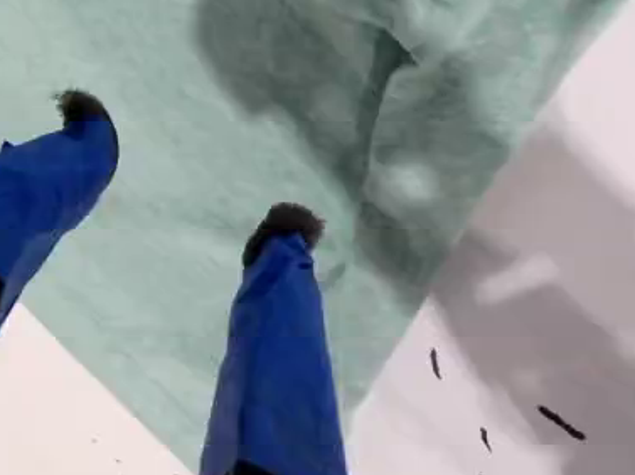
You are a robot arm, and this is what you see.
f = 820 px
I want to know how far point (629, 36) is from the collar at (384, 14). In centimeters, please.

5.5 centimeters

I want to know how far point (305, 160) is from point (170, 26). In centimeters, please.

5.6 centimeters

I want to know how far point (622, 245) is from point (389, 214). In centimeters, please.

6.1 centimeters

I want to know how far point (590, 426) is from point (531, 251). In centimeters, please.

5.7 centimeters

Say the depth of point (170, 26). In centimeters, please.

24.4 centimeters

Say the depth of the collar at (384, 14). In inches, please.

8.1 inches

